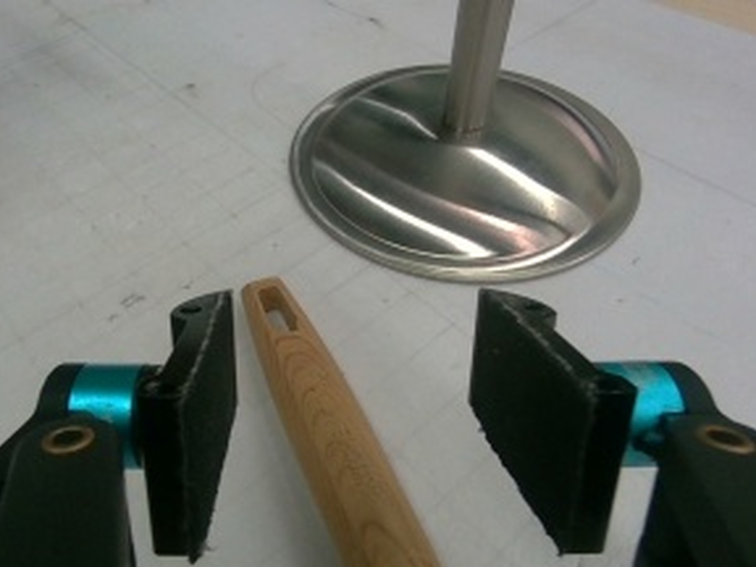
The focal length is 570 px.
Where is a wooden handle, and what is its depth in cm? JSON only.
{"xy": [387, 552], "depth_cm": 13.0}
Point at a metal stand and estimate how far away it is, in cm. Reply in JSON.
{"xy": [468, 174], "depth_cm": 22.8}
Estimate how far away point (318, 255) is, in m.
0.221
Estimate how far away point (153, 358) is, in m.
0.196
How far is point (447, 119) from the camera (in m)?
0.243
